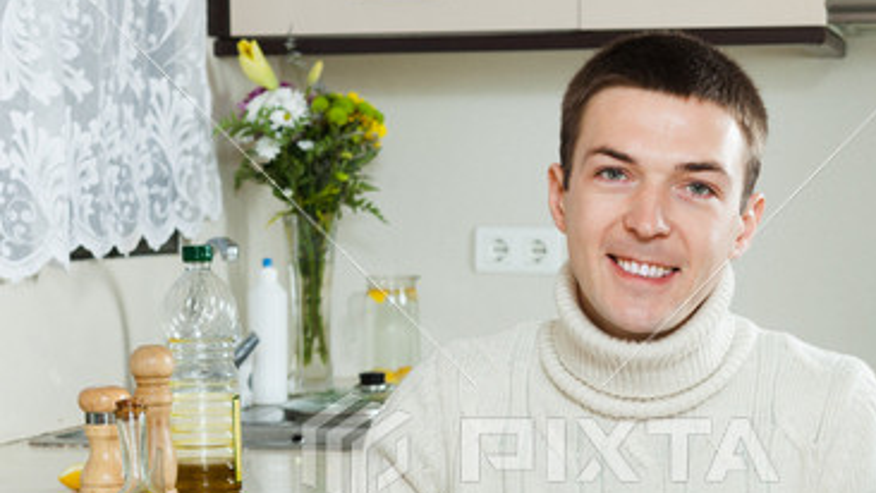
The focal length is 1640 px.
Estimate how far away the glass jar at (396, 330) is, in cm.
332.4
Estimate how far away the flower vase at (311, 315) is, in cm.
324.0
